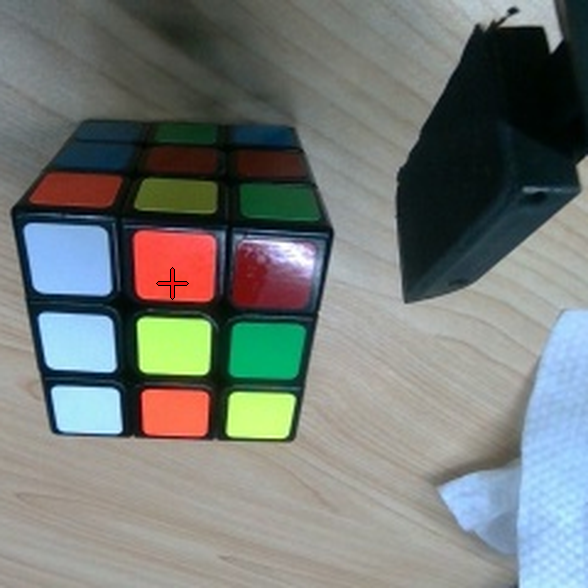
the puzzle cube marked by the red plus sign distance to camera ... 9.8 cm.
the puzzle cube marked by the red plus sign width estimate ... 5.4 cm.
